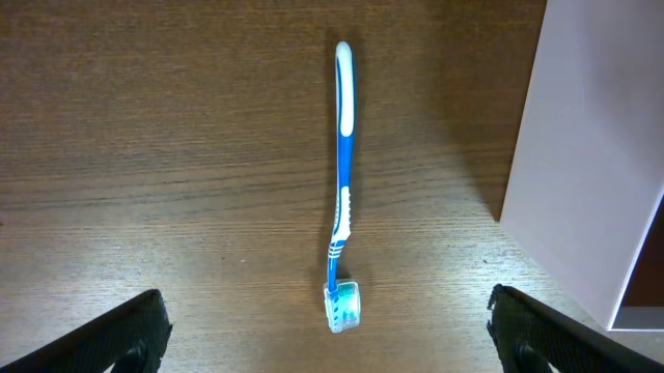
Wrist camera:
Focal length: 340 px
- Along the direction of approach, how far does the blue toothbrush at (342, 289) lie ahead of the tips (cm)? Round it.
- 11 centimeters.
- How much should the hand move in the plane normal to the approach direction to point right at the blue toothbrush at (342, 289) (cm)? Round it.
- 1 centimeter right / 9 centimeters down.
